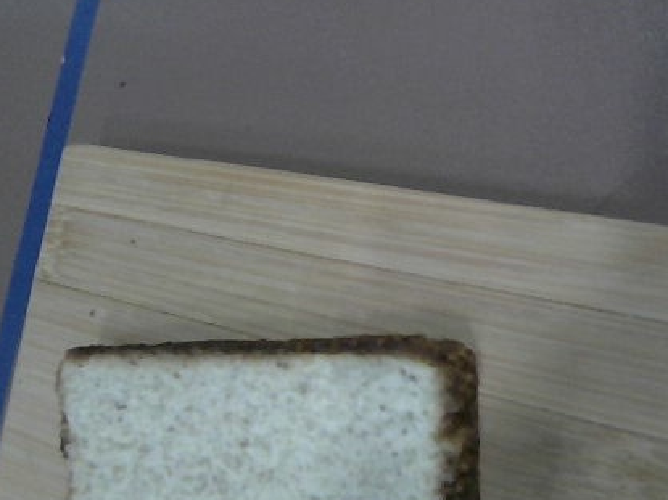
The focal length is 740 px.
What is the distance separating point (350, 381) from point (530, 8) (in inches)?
4.14

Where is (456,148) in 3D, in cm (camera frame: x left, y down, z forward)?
(-3.1, -2.6, 19.1)

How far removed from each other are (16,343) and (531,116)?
0.593 ft

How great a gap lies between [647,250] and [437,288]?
0.046m

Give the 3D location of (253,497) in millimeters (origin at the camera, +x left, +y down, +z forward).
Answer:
(17, 54, 160)

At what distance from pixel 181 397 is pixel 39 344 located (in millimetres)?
75

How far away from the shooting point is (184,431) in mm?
168

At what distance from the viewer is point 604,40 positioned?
178 millimetres

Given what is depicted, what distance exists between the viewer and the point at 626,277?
0.496 ft

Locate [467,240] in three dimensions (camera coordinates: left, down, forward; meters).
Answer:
(-0.030, -0.002, 0.168)

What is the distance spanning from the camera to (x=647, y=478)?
0.470 feet

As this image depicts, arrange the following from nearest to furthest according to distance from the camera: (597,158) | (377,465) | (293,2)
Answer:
(377,465) < (597,158) < (293,2)

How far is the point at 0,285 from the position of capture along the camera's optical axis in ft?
0.852

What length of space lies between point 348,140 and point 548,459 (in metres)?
0.100

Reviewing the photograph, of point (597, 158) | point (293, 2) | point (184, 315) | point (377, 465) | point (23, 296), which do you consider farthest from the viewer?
point (23, 296)

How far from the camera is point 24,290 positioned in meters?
0.254

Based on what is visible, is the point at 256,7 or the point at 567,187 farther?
the point at 256,7

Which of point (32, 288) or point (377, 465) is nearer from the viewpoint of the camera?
point (377, 465)

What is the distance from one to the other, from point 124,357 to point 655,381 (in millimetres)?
118

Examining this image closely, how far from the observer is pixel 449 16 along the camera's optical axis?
0.648 feet

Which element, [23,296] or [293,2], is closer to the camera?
[293,2]

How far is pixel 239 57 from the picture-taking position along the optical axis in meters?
0.227

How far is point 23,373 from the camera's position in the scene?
0.225m
